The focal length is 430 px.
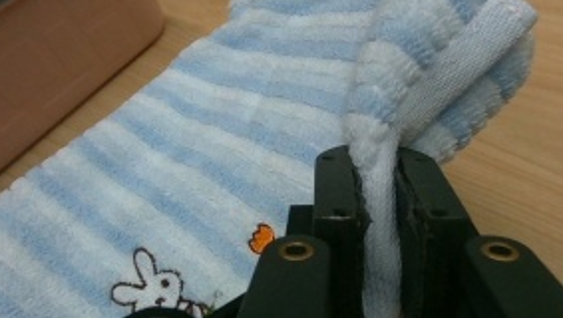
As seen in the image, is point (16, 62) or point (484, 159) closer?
point (484, 159)

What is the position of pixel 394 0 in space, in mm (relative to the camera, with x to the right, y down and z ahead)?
(30, -42, 110)

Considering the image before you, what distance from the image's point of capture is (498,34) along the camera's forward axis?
0.301 feet

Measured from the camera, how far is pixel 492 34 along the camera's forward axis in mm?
92

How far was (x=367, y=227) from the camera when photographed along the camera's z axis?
0.087 meters

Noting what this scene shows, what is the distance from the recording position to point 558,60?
0.713 ft

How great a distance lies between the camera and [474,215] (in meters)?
0.176

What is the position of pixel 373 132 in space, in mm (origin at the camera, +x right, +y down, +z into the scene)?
(21, -6, 97)

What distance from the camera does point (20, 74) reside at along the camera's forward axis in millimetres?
237

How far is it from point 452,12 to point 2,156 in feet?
0.797

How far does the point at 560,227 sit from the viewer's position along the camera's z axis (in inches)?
6.49

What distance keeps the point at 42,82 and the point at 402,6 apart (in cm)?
21.2

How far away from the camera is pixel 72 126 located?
0.265 metres

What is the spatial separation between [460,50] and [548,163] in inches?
4.79

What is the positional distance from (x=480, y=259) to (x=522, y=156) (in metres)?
0.150

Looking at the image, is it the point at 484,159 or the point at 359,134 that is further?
the point at 484,159

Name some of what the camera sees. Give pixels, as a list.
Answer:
- towel [241,116]

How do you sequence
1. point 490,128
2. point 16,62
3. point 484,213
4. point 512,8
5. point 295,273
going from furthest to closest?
point 16,62 > point 490,128 > point 484,213 > point 512,8 > point 295,273
